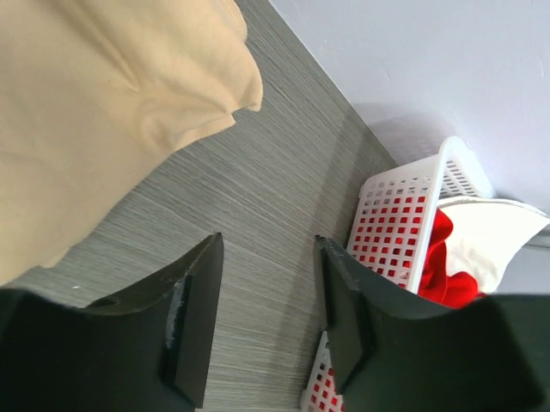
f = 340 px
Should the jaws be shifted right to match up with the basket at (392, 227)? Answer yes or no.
Yes

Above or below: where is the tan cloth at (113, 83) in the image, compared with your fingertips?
Above

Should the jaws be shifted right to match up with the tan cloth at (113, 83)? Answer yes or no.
No

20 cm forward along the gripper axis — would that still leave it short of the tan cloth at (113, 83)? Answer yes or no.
No

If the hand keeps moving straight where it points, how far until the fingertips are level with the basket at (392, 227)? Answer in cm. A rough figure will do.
11

